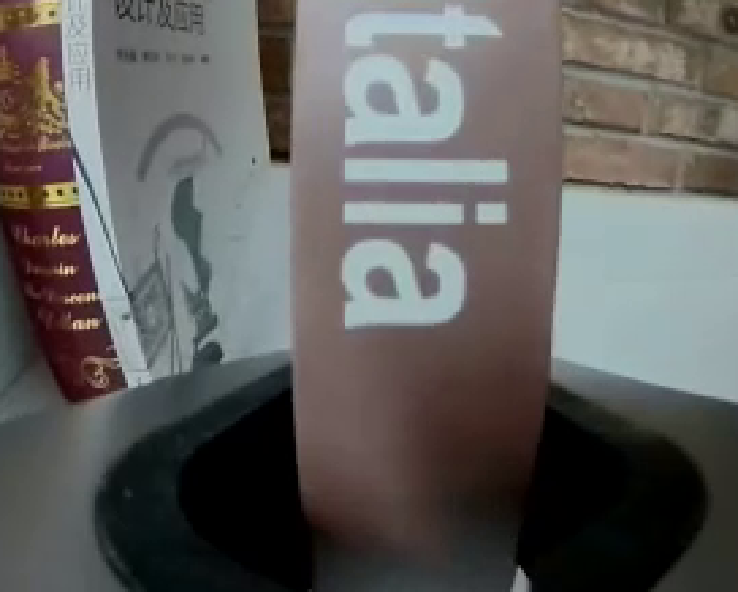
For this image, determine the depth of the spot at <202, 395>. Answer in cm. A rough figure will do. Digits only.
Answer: 9
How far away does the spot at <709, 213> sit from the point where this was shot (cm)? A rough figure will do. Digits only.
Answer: 34
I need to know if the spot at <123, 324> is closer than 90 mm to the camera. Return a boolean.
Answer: False
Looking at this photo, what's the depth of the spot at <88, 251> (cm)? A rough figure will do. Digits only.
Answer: 13
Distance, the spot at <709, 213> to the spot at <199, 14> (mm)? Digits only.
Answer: 467
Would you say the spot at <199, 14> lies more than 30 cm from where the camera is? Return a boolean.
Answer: False
